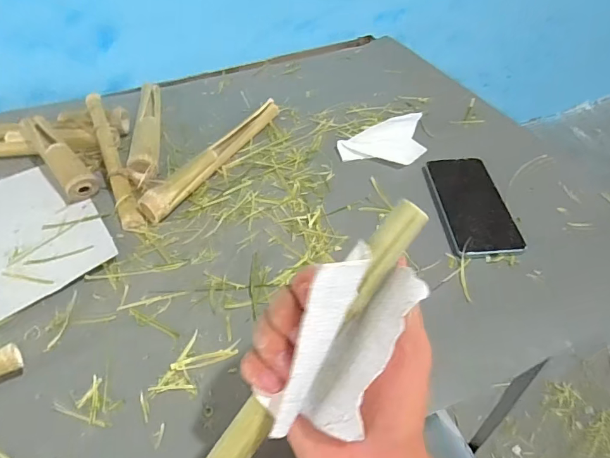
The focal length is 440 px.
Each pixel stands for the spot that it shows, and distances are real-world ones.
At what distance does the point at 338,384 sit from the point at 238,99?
0.56m

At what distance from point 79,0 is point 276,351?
113.3 centimetres

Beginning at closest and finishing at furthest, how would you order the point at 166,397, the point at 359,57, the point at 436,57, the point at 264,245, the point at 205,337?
the point at 166,397
the point at 205,337
the point at 264,245
the point at 359,57
the point at 436,57

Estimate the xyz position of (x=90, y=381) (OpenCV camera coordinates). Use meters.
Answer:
(-0.182, 0.130, 0.384)

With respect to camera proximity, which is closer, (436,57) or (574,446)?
(574,446)

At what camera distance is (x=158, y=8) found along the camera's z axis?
3.764 ft

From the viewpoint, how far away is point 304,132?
0.63m

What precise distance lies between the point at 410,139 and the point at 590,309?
1273 millimetres

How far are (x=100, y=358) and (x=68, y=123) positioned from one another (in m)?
0.36

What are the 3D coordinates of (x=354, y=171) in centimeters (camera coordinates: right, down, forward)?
(6.6, -7.6, 56.9)

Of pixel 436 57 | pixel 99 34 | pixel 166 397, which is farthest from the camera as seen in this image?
pixel 436 57

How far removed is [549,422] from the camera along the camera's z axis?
115.6 centimetres

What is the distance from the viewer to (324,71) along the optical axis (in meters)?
0.75

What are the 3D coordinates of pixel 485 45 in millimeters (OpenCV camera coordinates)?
(800, -816, 1892)

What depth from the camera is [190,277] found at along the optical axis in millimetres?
458

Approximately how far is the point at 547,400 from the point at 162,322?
1.19 metres

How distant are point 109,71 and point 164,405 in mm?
1055

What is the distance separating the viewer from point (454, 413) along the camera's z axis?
118.8cm

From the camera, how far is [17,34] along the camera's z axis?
1.04 meters

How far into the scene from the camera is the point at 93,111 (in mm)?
600

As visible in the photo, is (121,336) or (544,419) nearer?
(121,336)

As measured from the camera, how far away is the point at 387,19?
1386 millimetres
